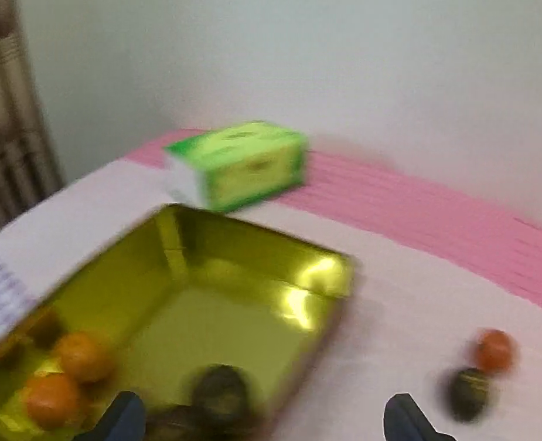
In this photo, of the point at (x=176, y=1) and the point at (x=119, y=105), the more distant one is the point at (x=119, y=105).
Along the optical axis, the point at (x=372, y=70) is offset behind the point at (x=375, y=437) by 24.0cm.
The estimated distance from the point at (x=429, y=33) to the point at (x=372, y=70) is 9.1cm.
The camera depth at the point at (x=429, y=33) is 35.1cm.
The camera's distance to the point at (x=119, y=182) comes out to 47.1cm.
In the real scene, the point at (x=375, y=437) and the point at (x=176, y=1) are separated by 64.5cm, point to point.
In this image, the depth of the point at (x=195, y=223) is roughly 30.7cm.
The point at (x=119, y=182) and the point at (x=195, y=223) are 22.6cm apart.
